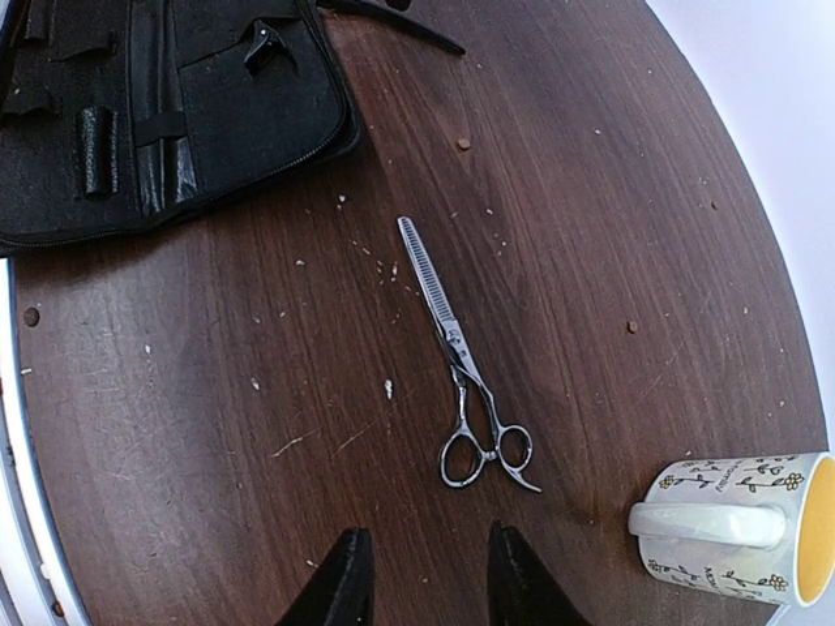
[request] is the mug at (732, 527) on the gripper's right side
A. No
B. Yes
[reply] B
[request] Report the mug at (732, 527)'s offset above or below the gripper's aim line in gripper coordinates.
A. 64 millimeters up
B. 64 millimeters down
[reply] B
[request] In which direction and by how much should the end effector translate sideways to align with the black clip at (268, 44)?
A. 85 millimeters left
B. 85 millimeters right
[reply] A
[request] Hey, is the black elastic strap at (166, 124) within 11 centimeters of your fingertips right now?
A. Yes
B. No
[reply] B
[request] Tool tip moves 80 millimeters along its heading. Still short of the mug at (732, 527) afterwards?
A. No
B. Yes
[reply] A
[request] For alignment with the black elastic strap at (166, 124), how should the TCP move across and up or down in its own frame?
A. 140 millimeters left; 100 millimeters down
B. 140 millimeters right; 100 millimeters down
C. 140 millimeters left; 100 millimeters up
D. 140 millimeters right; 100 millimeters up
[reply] C
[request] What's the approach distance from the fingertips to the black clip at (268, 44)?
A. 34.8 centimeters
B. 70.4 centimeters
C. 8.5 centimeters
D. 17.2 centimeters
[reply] D
